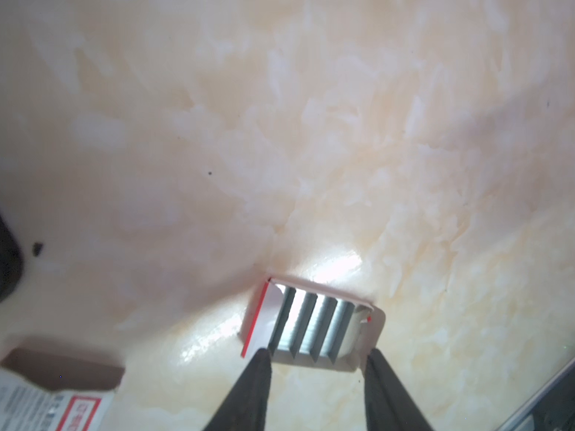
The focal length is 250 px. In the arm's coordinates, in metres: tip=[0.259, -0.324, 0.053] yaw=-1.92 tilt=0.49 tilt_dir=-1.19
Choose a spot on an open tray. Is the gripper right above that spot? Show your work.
Open tray: pixel (258, 318)
Where the gripper would land: (284, 309)
Gap right in the image ≈ -0.015 m
Gap up in the image ≈ -0.001 m
Image right, in the arm's axes = (cos(yaw), sin(yaw)) = (cos(-1.92), sin(-1.92)) = (-0.342, -0.940)
Image up, in the arm's axes = (-sin(yaw), cos(yaw)) = (0.940, -0.342)
Move = gap right * image right + gap up * image up = -0.015 * (-0.342, -0.940) + (-0.001) * (0.940, -0.342) = (0.004, 0.014) m
New position = tip + move = (0.259, -0.324) + (0.004, 0.014) = (0.263, -0.310) m
Length of the move = sqrt(0.004^2 + 0.014^2) = 0.015 m
Lined up (within 0.02 m)? 0.015 < 0.02, so yes
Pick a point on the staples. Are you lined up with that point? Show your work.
Staples: pixel (313, 326)
Where the gripper would land: (284, 309)
Gap right in the image ≈ 0.017 m
Gap up in the image ≈ -0.013 m
Image right, in the arm's axes = (cos(yaw), sin(yaw)) = (cos(-1.92), sin(-1.92)) = (-0.342, -0.940)
Image up, in the arm's axes = (-sin(yaw), cos(yaw)) = (0.940, -0.342)
Move = gap right * image right + gap up * image up = 0.017 * (-0.342, -0.940) + (-0.013) * (0.940, -0.342) = (-0.018, -0.012) m
New position = tip + move = (0.259, -0.324) + (-0.018, -0.012) = (0.241, -0.336) m
Length of the move = sqrt((-0.018)^2 + (-0.012)^2) = 0.022 m
Lined up (within 0.02 m)? 0.022 >= 0.02, so no
